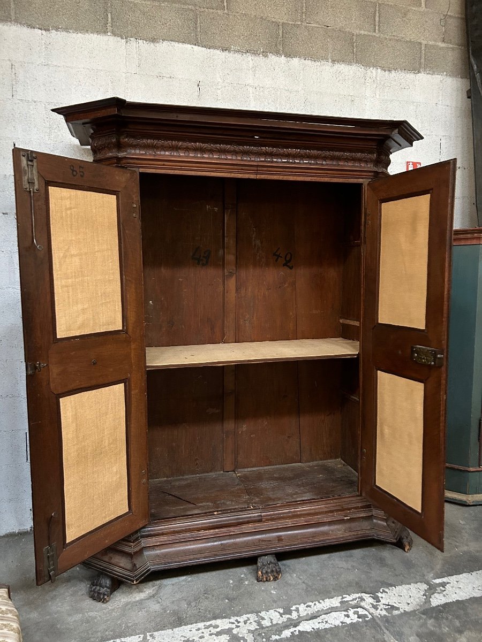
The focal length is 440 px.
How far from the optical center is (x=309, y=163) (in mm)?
1842

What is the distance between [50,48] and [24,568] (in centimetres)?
241

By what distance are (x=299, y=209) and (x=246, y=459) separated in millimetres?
1410

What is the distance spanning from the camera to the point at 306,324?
2.44 m

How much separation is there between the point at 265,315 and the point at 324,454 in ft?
2.90

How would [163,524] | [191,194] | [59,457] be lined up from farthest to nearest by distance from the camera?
[191,194] → [163,524] → [59,457]

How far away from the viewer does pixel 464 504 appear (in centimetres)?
243

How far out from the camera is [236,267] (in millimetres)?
2326

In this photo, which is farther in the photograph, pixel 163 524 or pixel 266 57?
pixel 266 57

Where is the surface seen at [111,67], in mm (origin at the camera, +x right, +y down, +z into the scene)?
(-637, -1246, 2141)

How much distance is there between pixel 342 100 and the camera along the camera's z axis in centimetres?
243

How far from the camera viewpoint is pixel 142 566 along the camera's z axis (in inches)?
68.9

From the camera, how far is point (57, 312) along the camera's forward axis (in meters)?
1.47

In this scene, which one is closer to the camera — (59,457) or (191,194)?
(59,457)

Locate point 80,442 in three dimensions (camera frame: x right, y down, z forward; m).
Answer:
(-0.58, 0.44, 1.57)

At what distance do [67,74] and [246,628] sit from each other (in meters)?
2.51

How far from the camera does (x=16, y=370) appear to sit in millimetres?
2172

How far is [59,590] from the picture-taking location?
71.4 inches

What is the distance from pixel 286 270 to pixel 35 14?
67.1 inches

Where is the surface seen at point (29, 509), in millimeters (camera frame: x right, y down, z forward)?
(-1093, 977, 2258)

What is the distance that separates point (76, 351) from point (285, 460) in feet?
4.70

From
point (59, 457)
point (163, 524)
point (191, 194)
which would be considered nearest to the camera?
point (59, 457)

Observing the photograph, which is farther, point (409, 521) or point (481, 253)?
point (481, 253)
